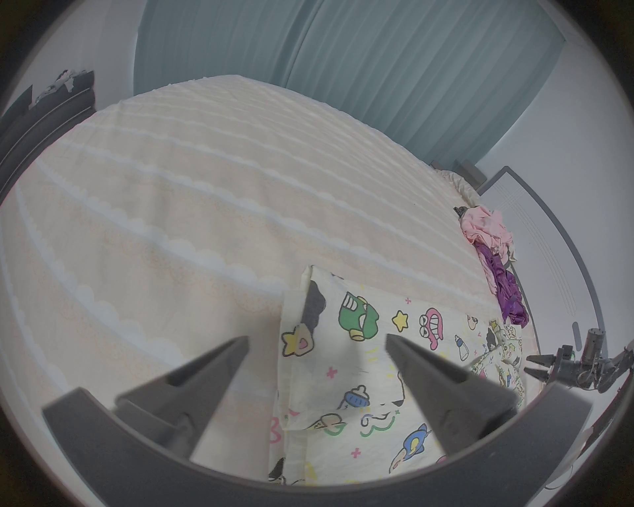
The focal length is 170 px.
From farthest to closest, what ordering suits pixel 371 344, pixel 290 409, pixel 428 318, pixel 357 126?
pixel 357 126 → pixel 428 318 → pixel 371 344 → pixel 290 409

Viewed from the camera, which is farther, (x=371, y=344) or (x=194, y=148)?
(x=194, y=148)

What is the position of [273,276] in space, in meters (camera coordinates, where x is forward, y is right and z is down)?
(0.147, -0.037, 0.021)

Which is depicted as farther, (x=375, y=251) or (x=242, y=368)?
(x=375, y=251)

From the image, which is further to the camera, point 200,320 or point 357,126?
point 357,126

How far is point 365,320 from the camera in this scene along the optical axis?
14.6 cm

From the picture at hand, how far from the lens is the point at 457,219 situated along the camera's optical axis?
0.528 metres

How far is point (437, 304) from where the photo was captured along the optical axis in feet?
0.703

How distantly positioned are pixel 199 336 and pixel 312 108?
80.3 centimetres

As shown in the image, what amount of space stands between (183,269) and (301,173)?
0.694 ft

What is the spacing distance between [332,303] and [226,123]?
0.377m

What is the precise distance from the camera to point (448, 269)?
0.935 ft

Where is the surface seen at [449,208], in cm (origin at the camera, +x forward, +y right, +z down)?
(54.8, 51.8, -17.4)

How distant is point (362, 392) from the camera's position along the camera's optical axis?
0.106 metres

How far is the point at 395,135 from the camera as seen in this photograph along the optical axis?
1103mm

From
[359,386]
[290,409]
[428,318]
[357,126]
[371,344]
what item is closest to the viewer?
[290,409]

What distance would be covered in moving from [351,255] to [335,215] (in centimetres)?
6.4

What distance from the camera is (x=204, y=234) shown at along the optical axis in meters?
0.140

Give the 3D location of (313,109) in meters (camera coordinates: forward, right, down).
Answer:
(0.570, -0.006, -0.586)

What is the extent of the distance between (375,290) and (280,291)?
0.102m

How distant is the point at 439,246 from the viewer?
12.49 inches

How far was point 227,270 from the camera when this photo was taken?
0.133 metres

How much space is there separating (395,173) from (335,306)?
48.1 cm
